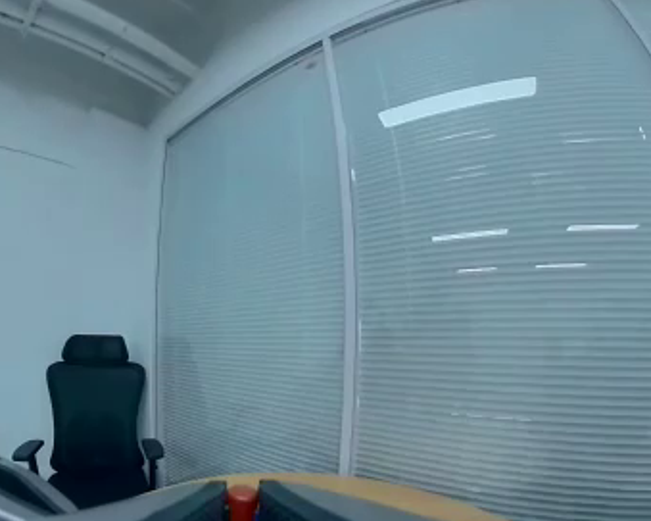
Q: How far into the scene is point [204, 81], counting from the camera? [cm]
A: Estimated at 157.8 cm.
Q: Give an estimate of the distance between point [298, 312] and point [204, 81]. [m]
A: 1.509 m
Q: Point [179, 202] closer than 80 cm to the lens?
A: nope
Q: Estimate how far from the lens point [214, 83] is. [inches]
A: 59.9 in from the camera.
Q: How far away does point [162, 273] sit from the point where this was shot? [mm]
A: That's 1423 mm.
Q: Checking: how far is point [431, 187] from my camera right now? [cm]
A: I'd say 92.1 cm.
